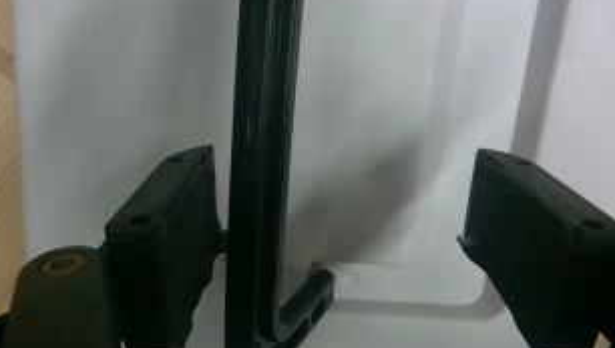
At what distance from the camera does the spot at pixel [537, 73] appear?
1: 21.2 centimetres
2: 12.6 centimetres
2
Depth comparison between the spot at pixel [354, 137] and the spot at pixel [609, 246]: which is farther?
1: the spot at pixel [354, 137]
2: the spot at pixel [609, 246]
1
How far is the spot at pixel [195, 113] from me, looking through this camera?
1: 5.5 centimetres
2: 8.1 centimetres
3: 11.7 centimetres
4: 17.1 centimetres
3
Camera-to-spot at pixel [421, 222] range?
1: 13.6 centimetres
2: 46.7 centimetres
3: 7.3 centimetres
4: 25.2 centimetres
1
